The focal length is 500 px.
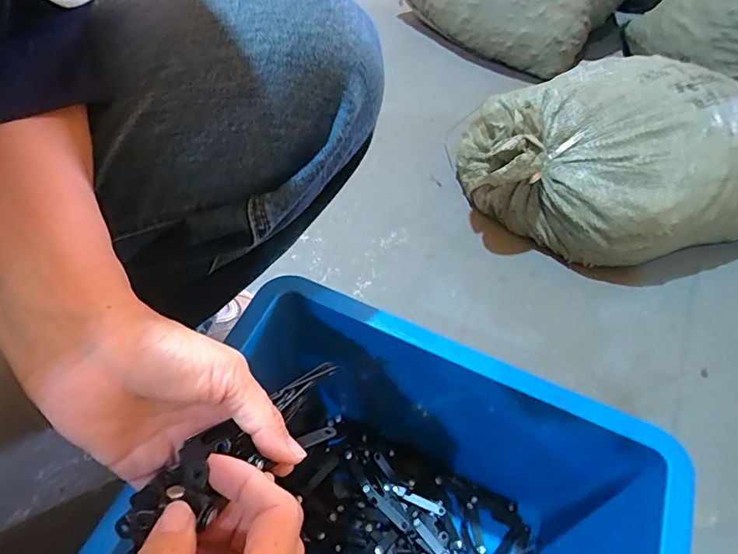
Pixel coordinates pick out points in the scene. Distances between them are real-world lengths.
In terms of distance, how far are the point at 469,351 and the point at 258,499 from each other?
0.642 ft

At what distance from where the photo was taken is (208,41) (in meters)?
0.249

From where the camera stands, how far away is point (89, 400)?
7.59 inches

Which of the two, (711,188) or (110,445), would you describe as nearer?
(110,445)

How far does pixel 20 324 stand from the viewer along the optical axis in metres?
0.190

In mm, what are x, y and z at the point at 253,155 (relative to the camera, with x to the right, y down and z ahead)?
(-61, -64, 263)

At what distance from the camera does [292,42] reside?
0.247 m

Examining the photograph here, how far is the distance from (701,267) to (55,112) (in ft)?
2.432

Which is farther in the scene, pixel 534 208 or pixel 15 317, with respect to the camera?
pixel 534 208

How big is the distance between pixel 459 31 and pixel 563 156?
1.377 feet

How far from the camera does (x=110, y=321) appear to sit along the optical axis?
19.3cm

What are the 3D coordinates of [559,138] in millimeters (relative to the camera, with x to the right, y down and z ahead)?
(245, -179, 655)

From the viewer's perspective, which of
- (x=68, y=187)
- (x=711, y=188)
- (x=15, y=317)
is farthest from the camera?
(x=711, y=188)

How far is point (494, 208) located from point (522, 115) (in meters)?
0.127

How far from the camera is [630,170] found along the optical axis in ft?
2.012

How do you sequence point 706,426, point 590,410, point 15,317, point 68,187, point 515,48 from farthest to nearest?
point 515,48 → point 706,426 → point 590,410 → point 68,187 → point 15,317

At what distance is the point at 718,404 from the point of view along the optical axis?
0.567 m

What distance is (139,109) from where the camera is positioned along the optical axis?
25.4 cm

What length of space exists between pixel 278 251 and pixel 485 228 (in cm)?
37.5

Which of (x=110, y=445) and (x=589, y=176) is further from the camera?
(x=589, y=176)

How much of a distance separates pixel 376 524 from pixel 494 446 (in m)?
0.124

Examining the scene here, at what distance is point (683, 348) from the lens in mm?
611

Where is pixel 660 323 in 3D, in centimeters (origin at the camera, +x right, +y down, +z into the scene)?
(36.1, 5.7, 63.3)
